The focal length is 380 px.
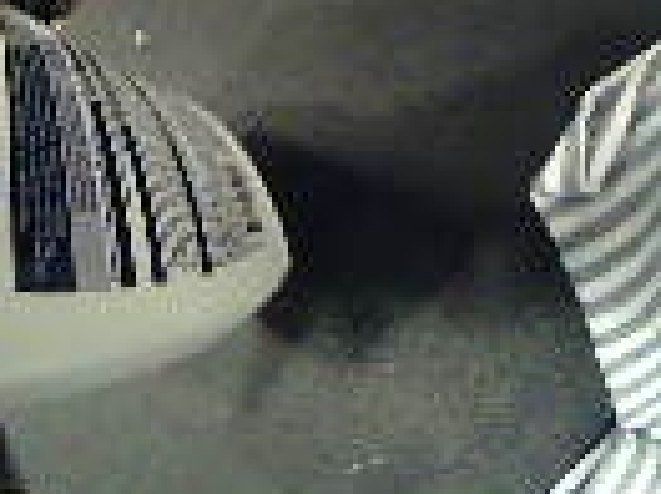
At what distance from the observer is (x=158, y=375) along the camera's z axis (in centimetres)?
19.3

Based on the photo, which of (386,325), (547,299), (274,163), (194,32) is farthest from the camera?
(194,32)

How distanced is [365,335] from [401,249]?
36 mm

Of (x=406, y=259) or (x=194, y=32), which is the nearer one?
(x=406, y=259)

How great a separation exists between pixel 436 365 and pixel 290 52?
0.16 meters

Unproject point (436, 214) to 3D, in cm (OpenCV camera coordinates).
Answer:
(4.1, -1.1, 15.1)

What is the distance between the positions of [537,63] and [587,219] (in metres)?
0.07

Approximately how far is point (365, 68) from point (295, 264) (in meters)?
0.10

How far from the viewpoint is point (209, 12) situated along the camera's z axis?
20.6 cm

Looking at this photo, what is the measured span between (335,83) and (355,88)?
0.037ft

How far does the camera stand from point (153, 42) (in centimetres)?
22.4

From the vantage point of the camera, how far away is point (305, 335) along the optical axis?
167mm

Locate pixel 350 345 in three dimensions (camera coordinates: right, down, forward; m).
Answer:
(0.008, 0.039, 0.160)

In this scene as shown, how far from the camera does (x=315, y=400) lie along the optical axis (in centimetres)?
16.4

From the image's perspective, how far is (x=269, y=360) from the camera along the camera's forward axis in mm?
173

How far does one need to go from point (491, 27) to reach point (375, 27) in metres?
0.06

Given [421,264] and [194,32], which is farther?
[194,32]

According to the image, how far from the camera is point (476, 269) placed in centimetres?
14.5

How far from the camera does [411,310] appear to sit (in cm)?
15.3

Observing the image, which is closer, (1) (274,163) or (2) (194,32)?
(1) (274,163)

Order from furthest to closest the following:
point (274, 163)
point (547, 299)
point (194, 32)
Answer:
point (194, 32)
point (274, 163)
point (547, 299)

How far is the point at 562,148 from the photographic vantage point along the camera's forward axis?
0.11 meters

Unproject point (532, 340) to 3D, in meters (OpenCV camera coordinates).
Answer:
(0.070, 0.039, 0.136)
